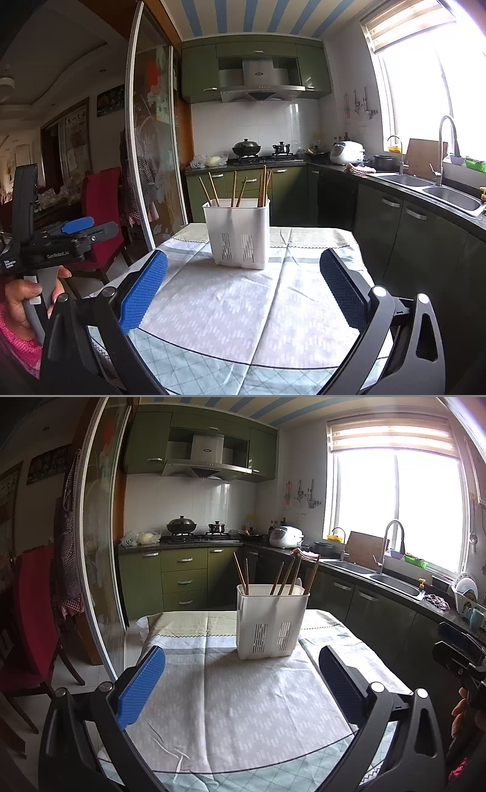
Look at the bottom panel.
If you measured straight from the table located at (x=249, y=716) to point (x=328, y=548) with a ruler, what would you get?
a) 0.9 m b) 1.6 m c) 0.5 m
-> b
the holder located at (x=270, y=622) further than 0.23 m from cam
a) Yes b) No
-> a
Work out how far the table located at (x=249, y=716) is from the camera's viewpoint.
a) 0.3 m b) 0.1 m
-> a
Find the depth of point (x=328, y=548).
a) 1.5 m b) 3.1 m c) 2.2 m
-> a
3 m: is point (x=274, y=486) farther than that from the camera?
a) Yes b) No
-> b
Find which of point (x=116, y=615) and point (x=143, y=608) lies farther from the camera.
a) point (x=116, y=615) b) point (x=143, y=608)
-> b
